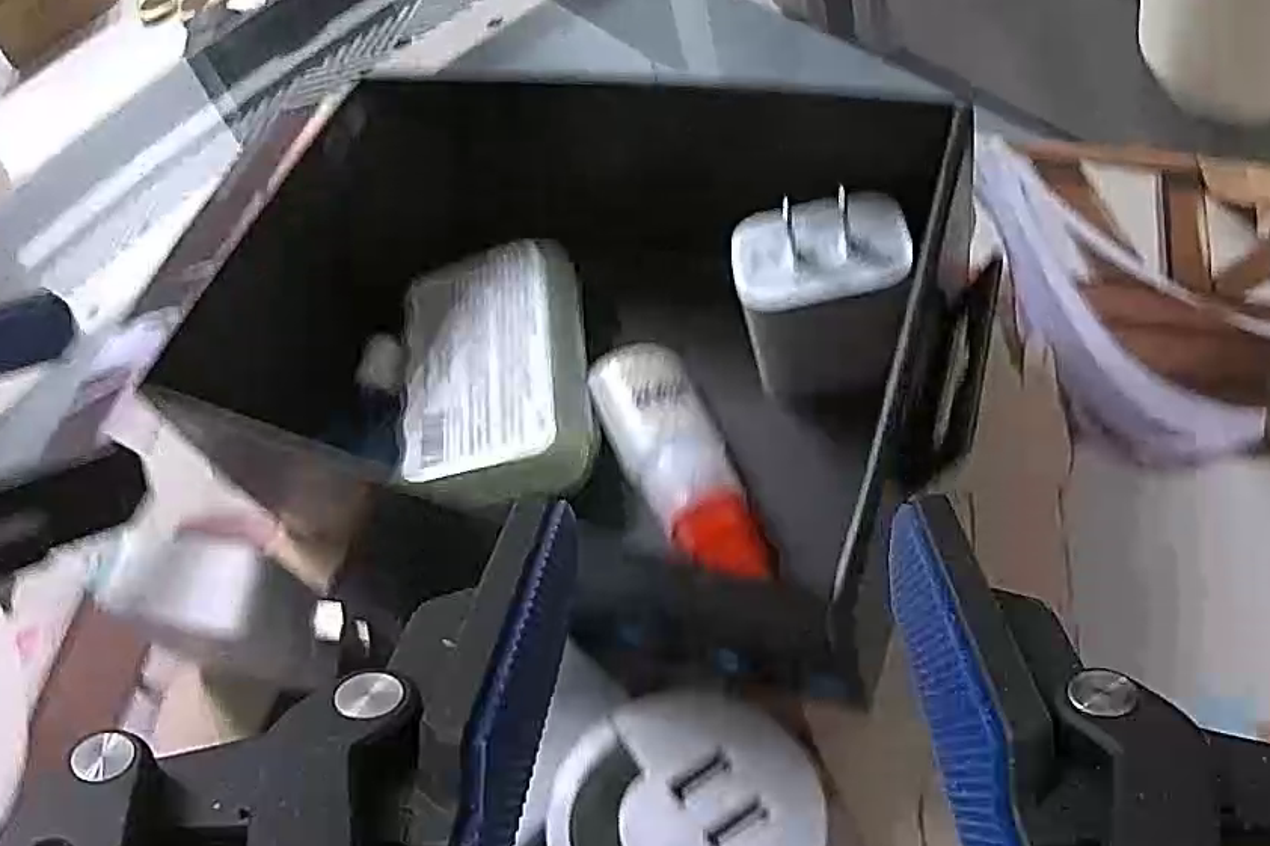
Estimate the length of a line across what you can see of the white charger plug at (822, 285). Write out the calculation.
True size ≈ 5.6 cm
Edge pixels: (822, 199), (822, 413)
Size in pixels = 413 - 199 = 214 px
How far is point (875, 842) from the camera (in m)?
0.169
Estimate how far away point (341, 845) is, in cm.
6.0
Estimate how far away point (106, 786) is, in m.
0.060
